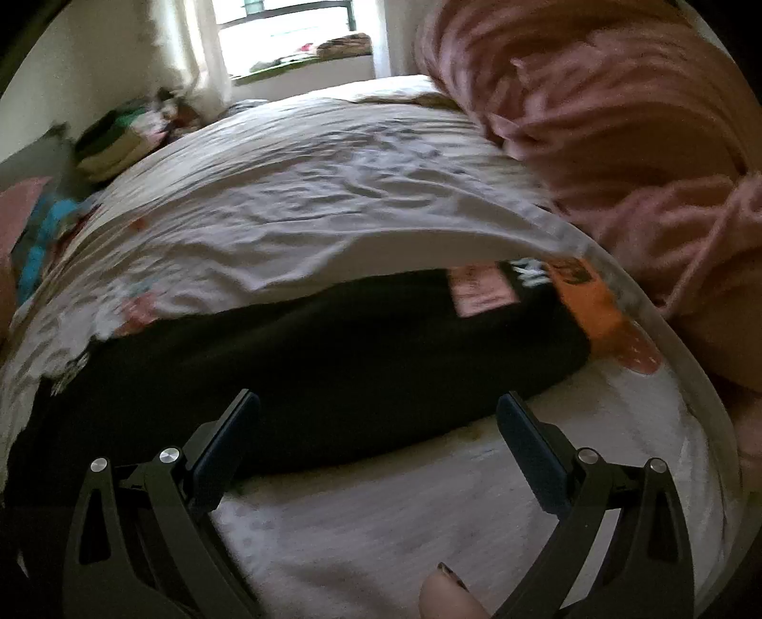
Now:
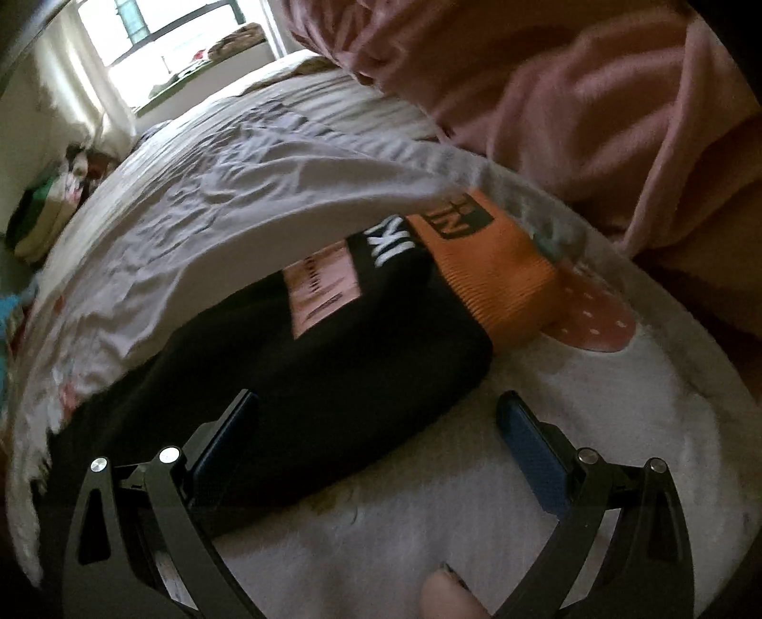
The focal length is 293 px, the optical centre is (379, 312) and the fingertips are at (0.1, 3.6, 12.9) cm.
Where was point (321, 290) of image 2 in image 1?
[480, 291]
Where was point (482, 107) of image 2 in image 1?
[599, 204]
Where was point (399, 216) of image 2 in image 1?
[536, 260]
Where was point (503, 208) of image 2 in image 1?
[598, 274]
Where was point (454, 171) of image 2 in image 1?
[567, 240]
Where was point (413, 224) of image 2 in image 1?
[548, 268]
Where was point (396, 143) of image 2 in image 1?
[524, 204]
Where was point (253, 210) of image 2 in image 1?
[416, 215]
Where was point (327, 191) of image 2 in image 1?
[479, 223]
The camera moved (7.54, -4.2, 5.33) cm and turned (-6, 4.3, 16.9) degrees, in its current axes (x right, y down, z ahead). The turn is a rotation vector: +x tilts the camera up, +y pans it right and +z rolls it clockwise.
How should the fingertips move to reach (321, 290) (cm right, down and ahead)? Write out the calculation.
Same point in image 1: (480, 291)
Lens distortion: small
Without the rotation = (480, 291) rotated by (6, -4.3, -16.9) degrees = (443, 236)
Shift in x = 443 - 321 = 122 px
Pixels from centre = 443 - 379 = 64 px
Depth = (focal length × move right - pixels from centre × move ahead) / shift = (293 × 7.54 - 64 × 5.33) / 122 = (2209.22 - 341.12) / 122 = 1868.1 / 122 = 15.3 cm
Right of the camera = (x - centre x) × depth / focal length = (321 - 379) × 15.3 / 293 = -3.0 cm
Down from the camera = (y - centre y) × depth / focal length = (290 - 312) × 15.3 / 293 = -1.1 cm
Offset = (right, down, depth) - fingertips = (-3.0, -1.1, 15.3) - (0.1, 3.6, 12.9) = (-3.1, -4.7, 2.4) cm
Between the fingers? no
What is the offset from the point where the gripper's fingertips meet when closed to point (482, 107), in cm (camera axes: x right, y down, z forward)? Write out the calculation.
Same point in image 1: (599, 204)
Lens distortion: too large to triangulate
Depth by eye ≈ 14.1 cm
Right of the camera ≈ 6.5 cm
Down from the camera ≈ -12.8 cm
Offset = (right, down, depth) - fingertips = (6.5, -12.8, 14.1) - (0.1, 3.6, 12.9) = (6.4, -16.4, 1.2) cm
Between the fingers? no
